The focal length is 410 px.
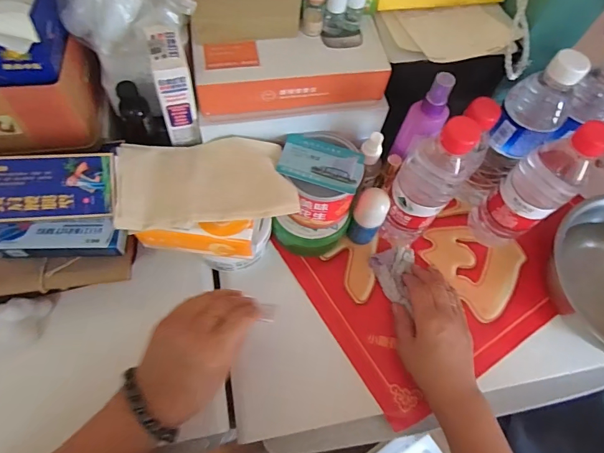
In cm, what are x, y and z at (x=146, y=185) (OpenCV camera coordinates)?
(-15.0, -3.9, 39.2)

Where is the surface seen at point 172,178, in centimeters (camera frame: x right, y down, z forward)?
(-12.9, -4.8, 40.4)

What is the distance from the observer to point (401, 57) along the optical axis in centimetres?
40.0

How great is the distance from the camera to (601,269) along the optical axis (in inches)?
21.24

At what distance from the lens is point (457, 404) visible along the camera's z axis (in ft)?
1.345

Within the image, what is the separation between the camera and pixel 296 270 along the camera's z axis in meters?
0.502

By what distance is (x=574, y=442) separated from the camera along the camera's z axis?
0.828m

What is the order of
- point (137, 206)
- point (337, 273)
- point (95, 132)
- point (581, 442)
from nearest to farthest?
point (137, 206), point (95, 132), point (337, 273), point (581, 442)

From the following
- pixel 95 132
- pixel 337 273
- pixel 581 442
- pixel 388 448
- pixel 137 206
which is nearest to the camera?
pixel 137 206

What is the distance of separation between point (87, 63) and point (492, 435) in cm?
54.6

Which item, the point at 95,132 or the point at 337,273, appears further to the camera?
the point at 337,273

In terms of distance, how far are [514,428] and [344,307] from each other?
684mm

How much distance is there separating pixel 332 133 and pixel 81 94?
259 mm

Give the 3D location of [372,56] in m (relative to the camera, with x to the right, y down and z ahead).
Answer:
(0.070, -0.168, 0.402)

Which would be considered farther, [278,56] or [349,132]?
[349,132]

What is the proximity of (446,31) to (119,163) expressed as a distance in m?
0.351

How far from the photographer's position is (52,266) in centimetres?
41.7

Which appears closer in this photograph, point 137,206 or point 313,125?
point 137,206

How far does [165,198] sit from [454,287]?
0.358 meters

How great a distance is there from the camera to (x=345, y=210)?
46.1cm

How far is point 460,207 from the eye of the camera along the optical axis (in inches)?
22.10

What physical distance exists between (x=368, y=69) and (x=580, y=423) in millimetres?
851

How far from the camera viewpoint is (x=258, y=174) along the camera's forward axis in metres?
0.411
